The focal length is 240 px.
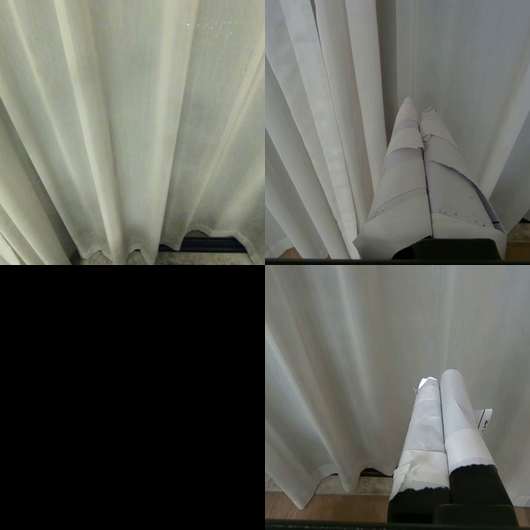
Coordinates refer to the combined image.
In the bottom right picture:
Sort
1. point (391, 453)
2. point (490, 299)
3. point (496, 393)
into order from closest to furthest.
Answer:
point (490, 299), point (496, 393), point (391, 453)

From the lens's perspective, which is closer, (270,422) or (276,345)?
(276,345)

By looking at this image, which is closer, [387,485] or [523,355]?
[523,355]

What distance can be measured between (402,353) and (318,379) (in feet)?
0.70

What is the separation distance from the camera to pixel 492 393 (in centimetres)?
56.0

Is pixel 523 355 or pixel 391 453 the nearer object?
pixel 523 355

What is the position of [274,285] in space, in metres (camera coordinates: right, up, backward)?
(-0.213, 0.195, -0.434)

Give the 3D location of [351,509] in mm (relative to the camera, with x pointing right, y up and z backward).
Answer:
(-162, -406, -870)

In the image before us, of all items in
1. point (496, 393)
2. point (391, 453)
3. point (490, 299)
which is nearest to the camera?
point (490, 299)

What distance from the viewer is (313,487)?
0.93 meters

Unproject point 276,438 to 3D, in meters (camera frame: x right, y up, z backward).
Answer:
(-0.349, -0.118, -0.721)

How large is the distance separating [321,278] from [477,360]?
344mm

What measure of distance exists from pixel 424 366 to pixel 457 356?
0.264ft

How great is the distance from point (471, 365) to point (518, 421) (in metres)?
0.22

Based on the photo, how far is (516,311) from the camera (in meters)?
0.42

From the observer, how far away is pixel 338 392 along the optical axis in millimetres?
633

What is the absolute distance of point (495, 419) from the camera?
61.5cm

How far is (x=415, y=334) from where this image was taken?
495 millimetres

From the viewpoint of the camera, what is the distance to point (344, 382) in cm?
61.0

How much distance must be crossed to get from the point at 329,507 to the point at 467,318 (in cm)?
80.5

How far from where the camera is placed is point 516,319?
427 millimetres

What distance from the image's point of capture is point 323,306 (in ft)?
1.55

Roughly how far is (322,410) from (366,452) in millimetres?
271
